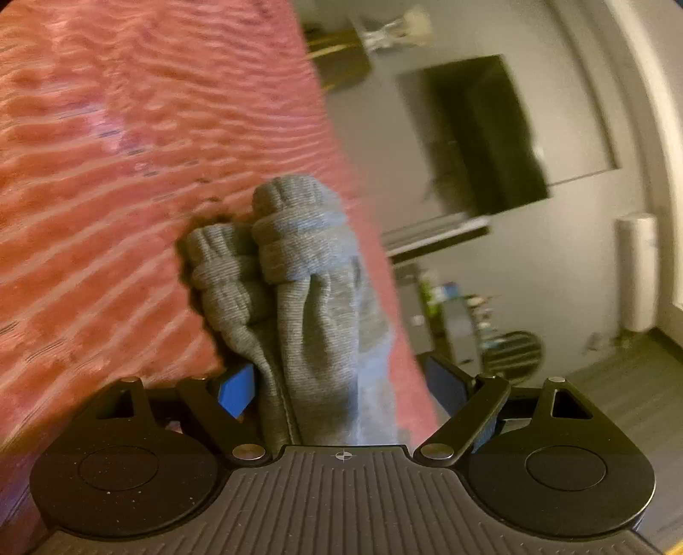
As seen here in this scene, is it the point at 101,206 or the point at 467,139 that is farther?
the point at 467,139

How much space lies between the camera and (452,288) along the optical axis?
6.308ft

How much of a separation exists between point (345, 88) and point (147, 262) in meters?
1.931

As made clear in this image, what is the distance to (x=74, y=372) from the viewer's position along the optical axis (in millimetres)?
77

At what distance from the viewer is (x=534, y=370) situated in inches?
80.33

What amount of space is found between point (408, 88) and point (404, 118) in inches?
7.81

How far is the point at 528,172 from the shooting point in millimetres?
1648

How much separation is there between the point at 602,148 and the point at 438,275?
1511mm

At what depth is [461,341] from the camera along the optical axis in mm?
1718

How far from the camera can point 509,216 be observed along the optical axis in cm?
177.1

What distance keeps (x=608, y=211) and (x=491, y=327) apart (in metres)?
1.210

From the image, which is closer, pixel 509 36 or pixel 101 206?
pixel 101 206

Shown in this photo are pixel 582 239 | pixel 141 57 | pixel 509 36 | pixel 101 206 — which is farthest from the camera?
pixel 582 239

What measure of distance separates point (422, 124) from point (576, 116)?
3.569 feet

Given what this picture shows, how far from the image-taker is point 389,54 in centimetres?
154.3

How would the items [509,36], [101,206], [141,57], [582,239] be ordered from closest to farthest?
[101,206], [141,57], [509,36], [582,239]

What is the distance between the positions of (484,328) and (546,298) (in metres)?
0.504

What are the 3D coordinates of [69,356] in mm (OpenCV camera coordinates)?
(-91, 22, 76)

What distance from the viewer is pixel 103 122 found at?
3.86 inches

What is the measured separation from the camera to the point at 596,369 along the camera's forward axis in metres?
1.897

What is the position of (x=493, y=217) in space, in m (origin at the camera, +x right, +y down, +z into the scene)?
(0.904, -0.435, 1.778)

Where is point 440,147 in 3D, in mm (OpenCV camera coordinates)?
(572, -840, 1731)
